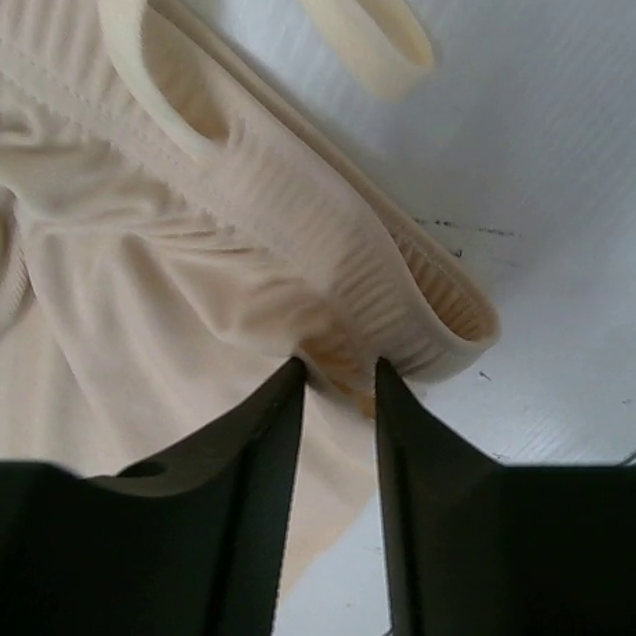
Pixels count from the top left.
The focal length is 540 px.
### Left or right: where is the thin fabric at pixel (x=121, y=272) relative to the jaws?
left

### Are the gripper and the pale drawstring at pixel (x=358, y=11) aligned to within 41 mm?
no

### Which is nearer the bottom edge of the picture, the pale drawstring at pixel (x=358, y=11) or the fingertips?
the fingertips

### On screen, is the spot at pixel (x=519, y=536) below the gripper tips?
yes

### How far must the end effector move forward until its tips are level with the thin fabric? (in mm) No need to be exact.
22 mm

